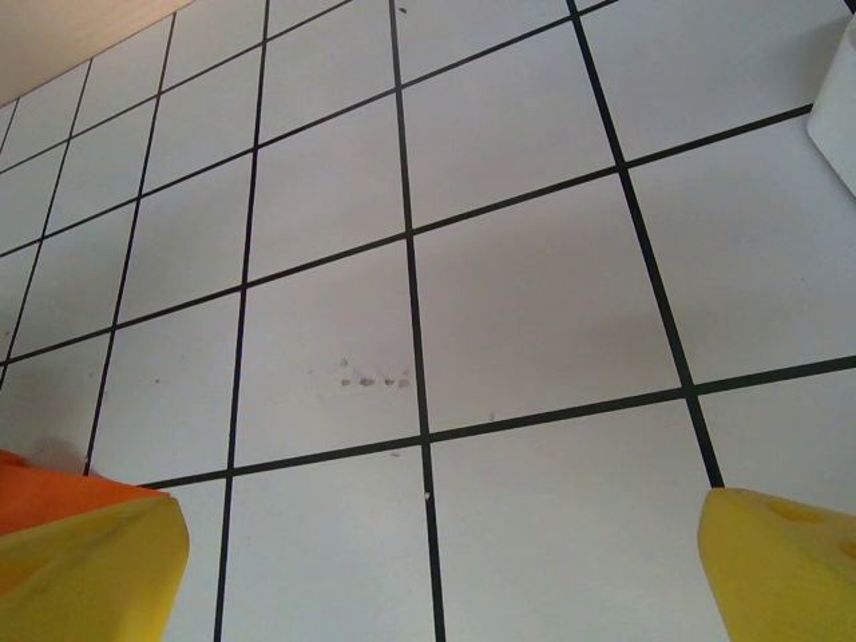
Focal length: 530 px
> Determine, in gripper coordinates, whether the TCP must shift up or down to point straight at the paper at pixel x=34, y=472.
down
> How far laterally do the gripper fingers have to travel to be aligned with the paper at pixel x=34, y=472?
21.6 centimeters left
